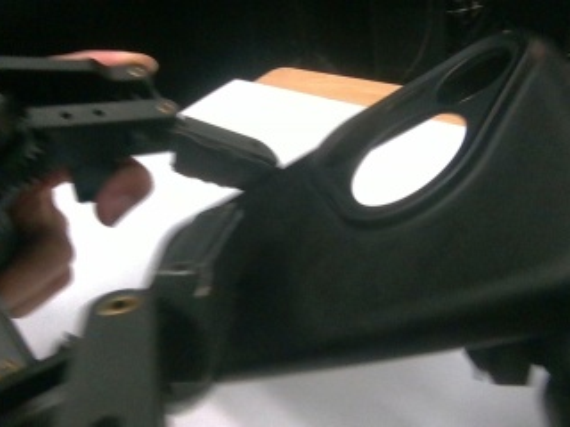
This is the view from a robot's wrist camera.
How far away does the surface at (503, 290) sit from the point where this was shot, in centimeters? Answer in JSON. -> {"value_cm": 5.5}
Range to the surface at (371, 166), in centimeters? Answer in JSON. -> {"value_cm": 38.6}
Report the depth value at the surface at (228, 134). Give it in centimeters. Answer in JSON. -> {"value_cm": 14.8}
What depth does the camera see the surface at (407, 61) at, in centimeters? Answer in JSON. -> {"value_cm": 148.5}
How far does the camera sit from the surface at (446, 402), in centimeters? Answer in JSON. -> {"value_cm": 21.4}
